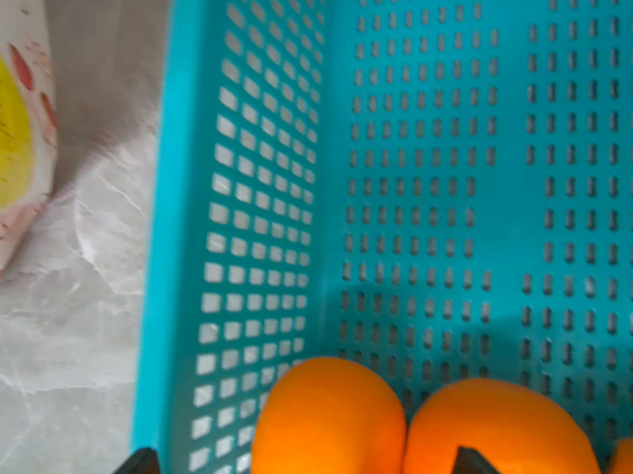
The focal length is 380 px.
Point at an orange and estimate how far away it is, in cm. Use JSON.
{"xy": [330, 427], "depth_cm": 13.6}
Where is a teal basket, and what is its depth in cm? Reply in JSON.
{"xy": [504, 162], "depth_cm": 19.7}
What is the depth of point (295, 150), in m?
0.196
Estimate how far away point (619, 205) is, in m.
0.181
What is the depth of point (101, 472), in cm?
24.9
